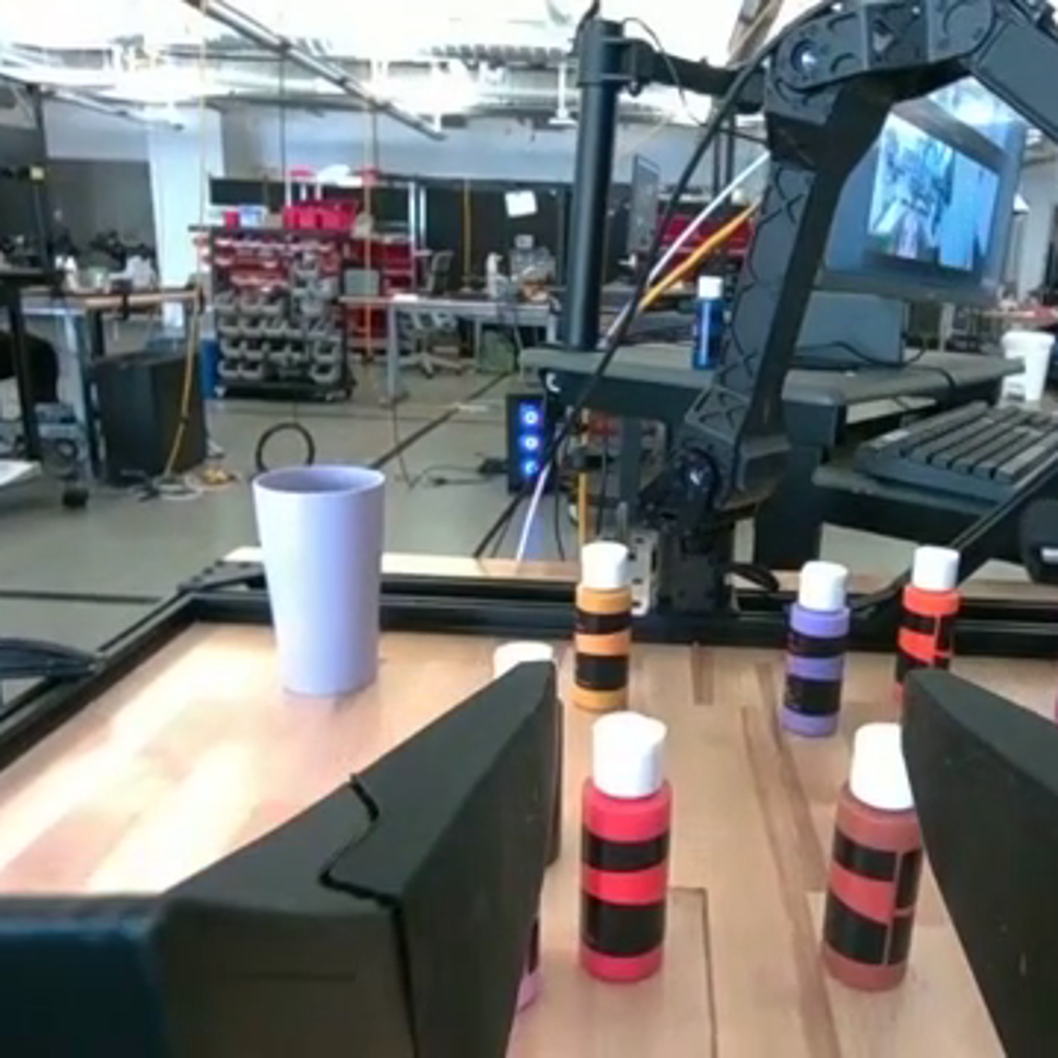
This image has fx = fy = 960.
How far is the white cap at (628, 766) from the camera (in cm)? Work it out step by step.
Physical span ≈ 3.0 cm
Edge pixels: (628, 712), (628, 797)
Span in the image = 797 - 712 = 85 px
Distance from the camera = focal length · physical span / span in the image = 960 · 3.0 / 85 = 33.9 cm
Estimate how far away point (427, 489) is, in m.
4.313
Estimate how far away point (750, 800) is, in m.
0.491
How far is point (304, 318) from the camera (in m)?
5.325
